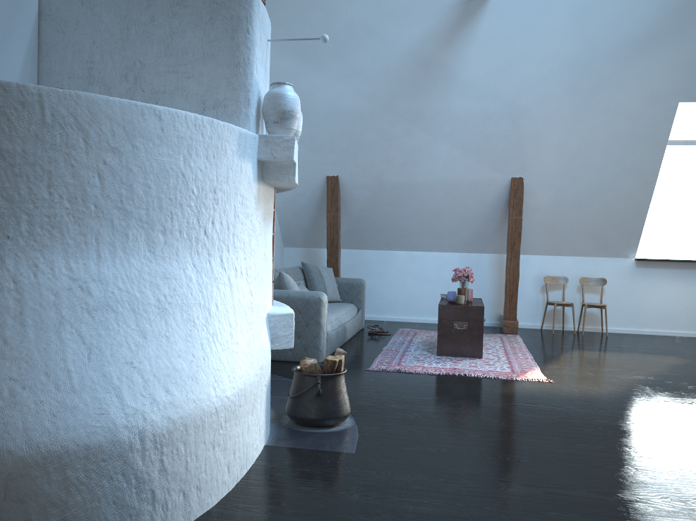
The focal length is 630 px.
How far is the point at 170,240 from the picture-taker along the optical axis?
2.59m

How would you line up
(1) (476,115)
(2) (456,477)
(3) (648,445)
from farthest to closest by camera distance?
(1) (476,115), (3) (648,445), (2) (456,477)

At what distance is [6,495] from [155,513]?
1.61ft

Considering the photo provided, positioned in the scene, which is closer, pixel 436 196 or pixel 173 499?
pixel 173 499

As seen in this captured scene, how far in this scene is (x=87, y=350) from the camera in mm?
2153

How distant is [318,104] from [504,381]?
3.84 metres

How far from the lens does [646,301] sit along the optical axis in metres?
7.87

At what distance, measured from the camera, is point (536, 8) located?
604 centimetres

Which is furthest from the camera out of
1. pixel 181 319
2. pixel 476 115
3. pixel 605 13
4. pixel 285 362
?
pixel 476 115

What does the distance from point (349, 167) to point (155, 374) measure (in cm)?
563

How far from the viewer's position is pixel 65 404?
6.57 feet

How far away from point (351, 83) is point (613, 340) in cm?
419

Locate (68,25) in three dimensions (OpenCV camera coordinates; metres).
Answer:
(-1.48, -1.25, 3.31)

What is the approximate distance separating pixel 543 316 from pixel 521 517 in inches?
234

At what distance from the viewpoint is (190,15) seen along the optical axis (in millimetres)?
3191

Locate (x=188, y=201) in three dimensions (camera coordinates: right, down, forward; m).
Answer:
(-0.68, -0.25, 2.67)

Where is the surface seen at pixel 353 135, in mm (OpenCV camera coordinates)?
(62, -1459, 7317)

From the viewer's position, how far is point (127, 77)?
3255 mm

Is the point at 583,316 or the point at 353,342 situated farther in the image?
the point at 583,316

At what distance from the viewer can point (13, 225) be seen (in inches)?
87.1

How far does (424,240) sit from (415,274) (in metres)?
0.50

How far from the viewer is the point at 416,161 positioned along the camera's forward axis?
24.3 feet

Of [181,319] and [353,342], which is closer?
[181,319]
